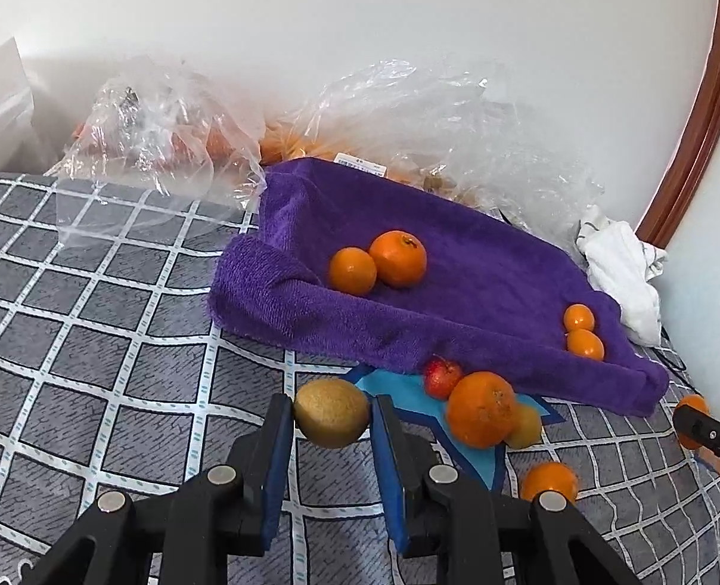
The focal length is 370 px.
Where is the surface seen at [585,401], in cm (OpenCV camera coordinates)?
(18.5, 8.5, 24.8)

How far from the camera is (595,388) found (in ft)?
0.797

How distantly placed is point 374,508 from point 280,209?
19.9cm

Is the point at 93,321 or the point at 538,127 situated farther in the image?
the point at 538,127

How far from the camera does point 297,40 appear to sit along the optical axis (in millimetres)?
378

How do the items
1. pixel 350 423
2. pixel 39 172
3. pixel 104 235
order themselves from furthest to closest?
pixel 39 172, pixel 104 235, pixel 350 423

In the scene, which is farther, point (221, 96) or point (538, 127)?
point (538, 127)

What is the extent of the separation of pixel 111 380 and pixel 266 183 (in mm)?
174

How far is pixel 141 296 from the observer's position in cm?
18.6

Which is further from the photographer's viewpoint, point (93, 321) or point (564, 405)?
point (564, 405)

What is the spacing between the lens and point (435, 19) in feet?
1.234

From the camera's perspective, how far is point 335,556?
11.6 cm

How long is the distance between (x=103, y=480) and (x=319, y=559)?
92 millimetres

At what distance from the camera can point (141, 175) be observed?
9.77 inches

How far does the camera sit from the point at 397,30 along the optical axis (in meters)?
0.384

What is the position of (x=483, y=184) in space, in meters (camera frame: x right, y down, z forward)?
(0.159, -0.138, 0.437)

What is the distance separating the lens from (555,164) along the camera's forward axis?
43.3cm

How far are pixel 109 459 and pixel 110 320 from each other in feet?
0.267

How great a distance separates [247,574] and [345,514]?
0.162 feet

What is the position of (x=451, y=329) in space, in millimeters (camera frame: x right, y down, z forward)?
(52, 20, 201)

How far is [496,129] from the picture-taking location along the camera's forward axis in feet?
1.473

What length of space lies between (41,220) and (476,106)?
1.648 feet

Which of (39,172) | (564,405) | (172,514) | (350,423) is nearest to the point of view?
(172,514)
